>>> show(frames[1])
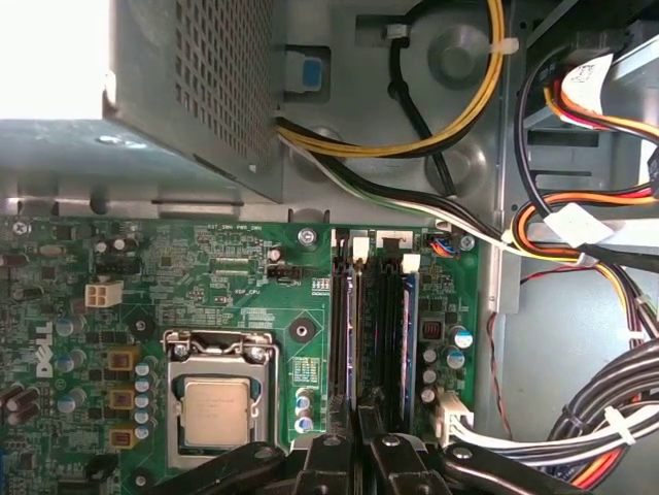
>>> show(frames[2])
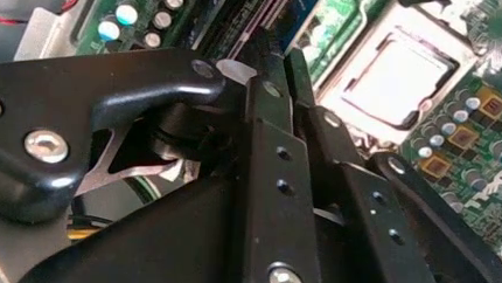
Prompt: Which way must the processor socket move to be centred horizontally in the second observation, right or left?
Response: Left

